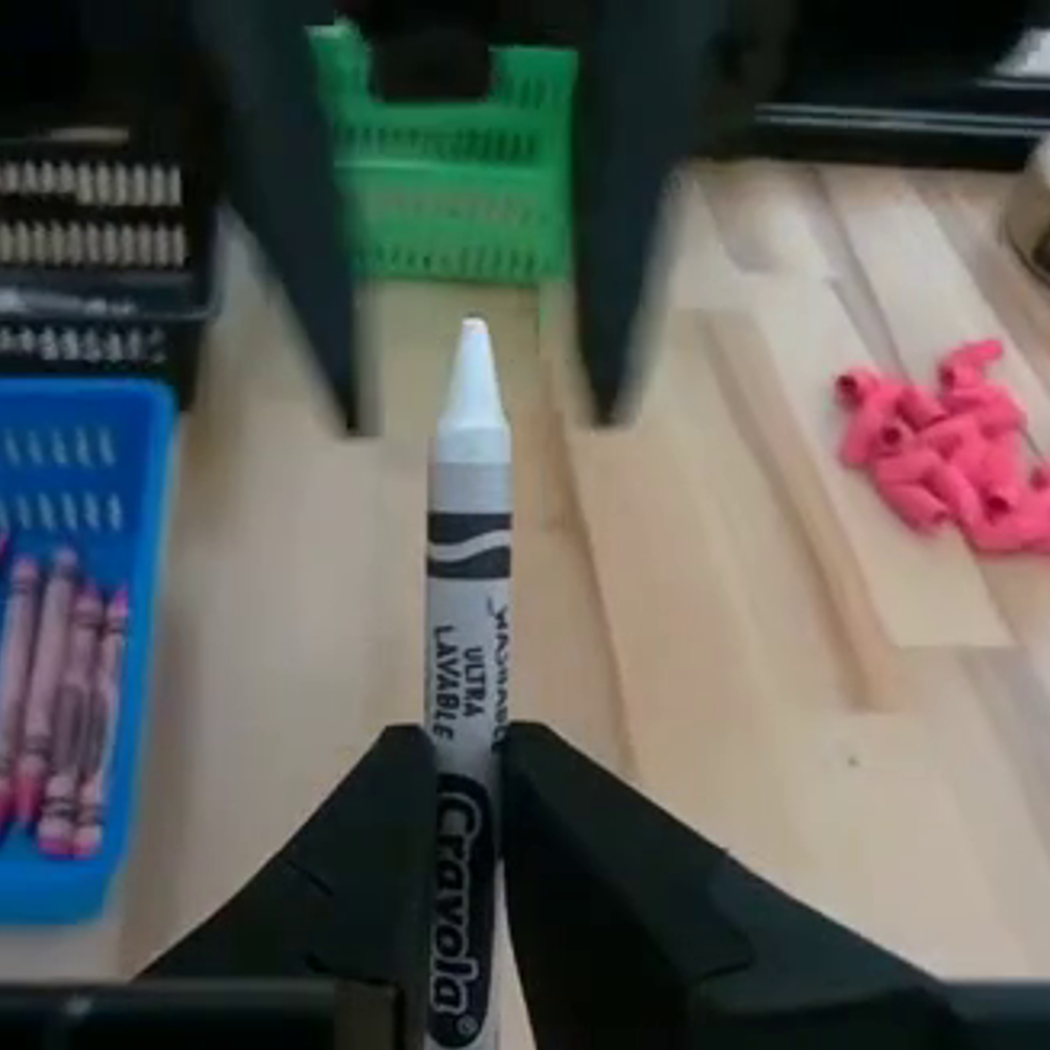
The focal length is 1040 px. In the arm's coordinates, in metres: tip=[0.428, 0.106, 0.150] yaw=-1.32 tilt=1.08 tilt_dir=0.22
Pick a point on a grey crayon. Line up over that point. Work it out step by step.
Grey crayon: pixel (463, 695)
Where the gripper would land: (482, 761)
Offset right in the picture ≈ -0.004 m
Offset up in the picture ≈ 0.001 m
Picture right, in the arm's axes = (cos(yaw), sin(yaw)) = (cos(-1.32), sin(-1.32)) = (0.248, -0.969)
Picture up, in the arm's axes = (-sin(yaw), cos(yaw)) = (0.969, 0.248)
Move = offset right × picture right + offset up × picture up = -0.004 × (0.248, -0.969) + 0.001 × (0.969, 0.248) = (0.000, 0.004) m
Goal = tip + move = (0.428, 0.106) + (0.000, 0.004) = (0.428, 0.110) m
Distance to move = √(0.000² + 0.004²) = 0.004 m
Lined up before moving (within 0.02 m)? 0.004 < 0.02, so yes
